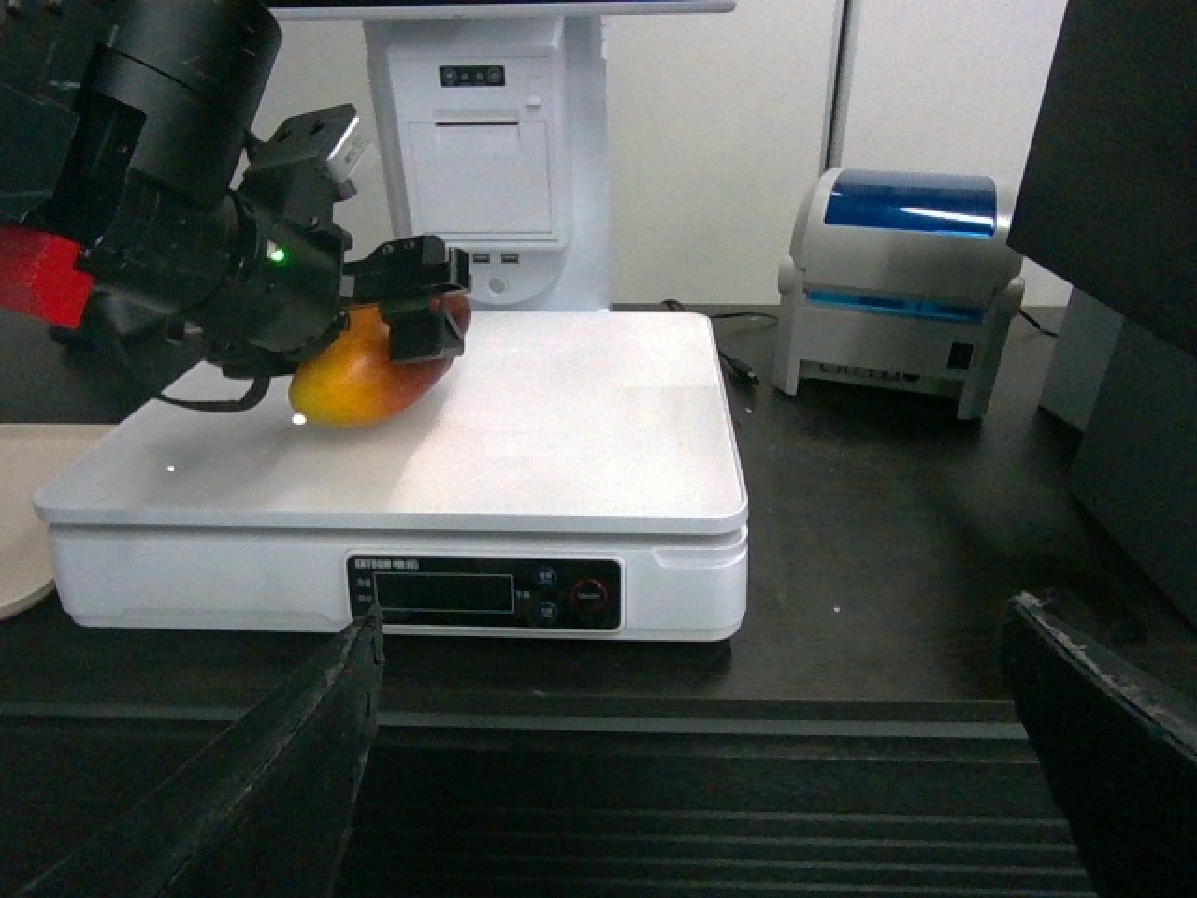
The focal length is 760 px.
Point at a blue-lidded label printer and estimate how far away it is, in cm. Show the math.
Location: (898, 283)
Endpoints: (780, 269), (1019, 305)
Size in pixels = sqrt((1019 - 780)^2 + (305 - 269)^2) = 242 px
Actual size: about 18.2 cm
Depth = focal length * actual size / size in pixels = 760 * 18.2 / 242 = 57.2 cm
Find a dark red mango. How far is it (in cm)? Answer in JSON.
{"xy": [358, 386], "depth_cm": 37.9}
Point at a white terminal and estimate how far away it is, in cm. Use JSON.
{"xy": [487, 169], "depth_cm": 57.8}
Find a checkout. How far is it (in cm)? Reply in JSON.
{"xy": [881, 543], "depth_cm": 48.3}
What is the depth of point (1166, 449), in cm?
42.6
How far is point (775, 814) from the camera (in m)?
0.410
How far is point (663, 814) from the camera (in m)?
0.412
